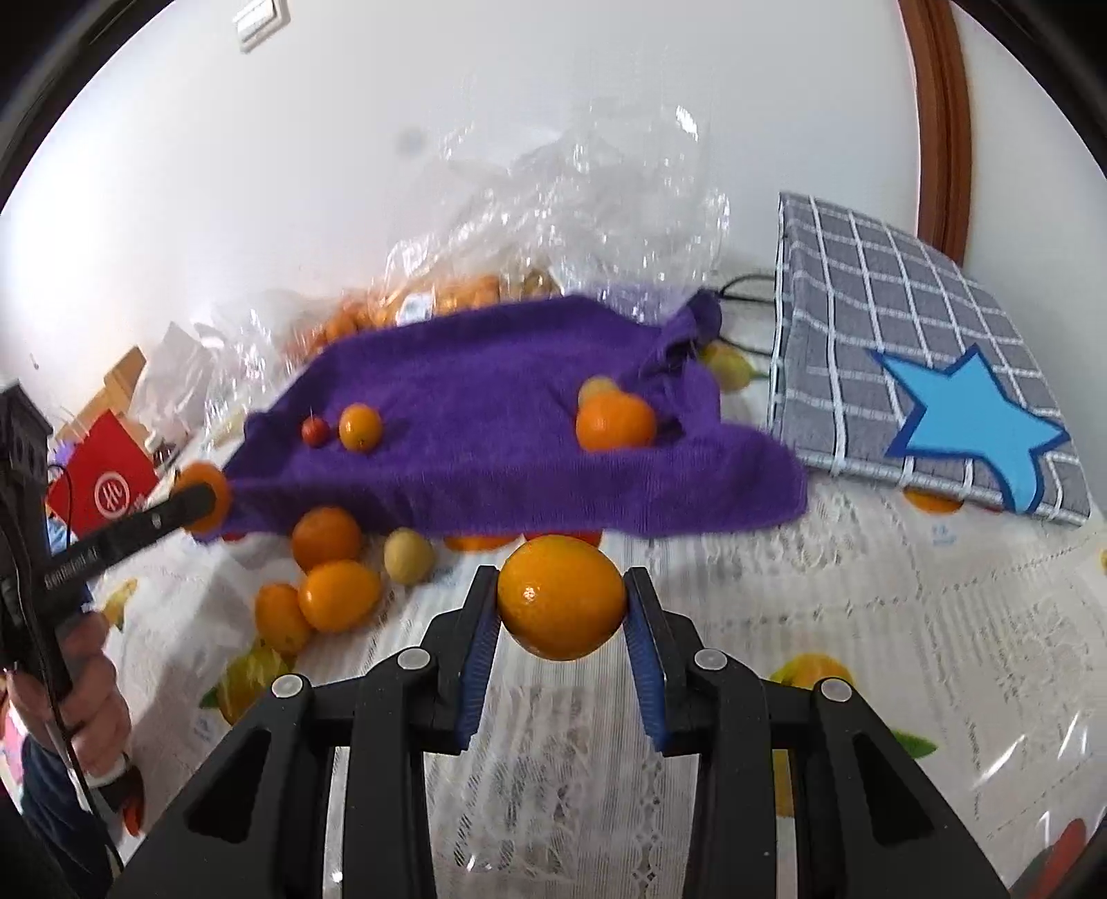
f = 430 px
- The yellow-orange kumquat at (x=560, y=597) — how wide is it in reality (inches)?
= 1.3
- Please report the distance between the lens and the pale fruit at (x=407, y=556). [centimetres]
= 18.3
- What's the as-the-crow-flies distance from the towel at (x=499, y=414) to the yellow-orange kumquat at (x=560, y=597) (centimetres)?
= 18.6
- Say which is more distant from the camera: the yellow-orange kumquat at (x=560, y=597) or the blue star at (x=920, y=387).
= blue star
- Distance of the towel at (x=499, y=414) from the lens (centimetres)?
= 26.8
